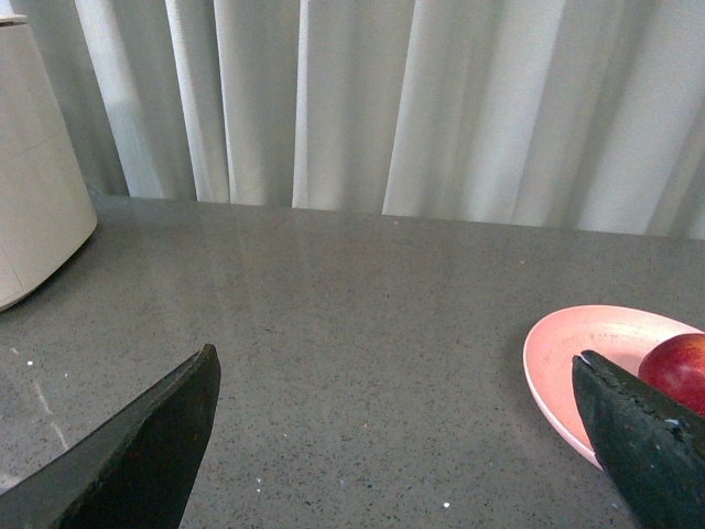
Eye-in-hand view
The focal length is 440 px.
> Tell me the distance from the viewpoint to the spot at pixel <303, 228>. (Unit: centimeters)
69.7 centimeters
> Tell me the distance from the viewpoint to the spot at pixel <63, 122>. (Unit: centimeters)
57.8 centimeters
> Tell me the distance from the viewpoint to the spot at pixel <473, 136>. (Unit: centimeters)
66.1 centimeters
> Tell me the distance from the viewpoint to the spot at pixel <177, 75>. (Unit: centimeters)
64.2 centimeters
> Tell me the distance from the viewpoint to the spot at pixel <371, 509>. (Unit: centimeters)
31.3 centimeters
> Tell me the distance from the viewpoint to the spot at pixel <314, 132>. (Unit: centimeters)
66.9 centimeters
